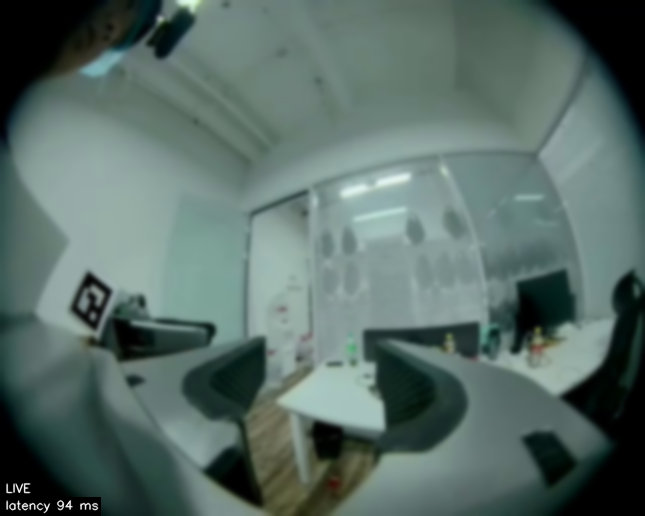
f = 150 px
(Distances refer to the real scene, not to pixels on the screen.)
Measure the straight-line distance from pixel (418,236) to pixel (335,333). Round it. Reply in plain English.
The actual distance between pixel (418,236) and pixel (335,333) is close to 98 centimeters.

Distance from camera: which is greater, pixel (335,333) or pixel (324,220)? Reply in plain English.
Seen from the camera, of pixel (335,333) and pixel (324,220) the further one is pixel (324,220).

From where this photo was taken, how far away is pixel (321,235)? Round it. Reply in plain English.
The distance between the lens and pixel (321,235) is 136 centimeters.

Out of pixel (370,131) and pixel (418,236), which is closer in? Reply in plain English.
Of pixel (418,236) and pixel (370,131), the one nearer the lens is pixel (418,236).

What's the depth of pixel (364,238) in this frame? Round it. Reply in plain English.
Pixel (364,238) is at a depth of 120 centimeters.

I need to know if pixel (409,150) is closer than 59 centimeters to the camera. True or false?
False.

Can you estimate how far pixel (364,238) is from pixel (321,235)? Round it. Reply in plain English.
Pixel (364,238) lies at a distance from pixel (321,235) of about 38 centimeters.

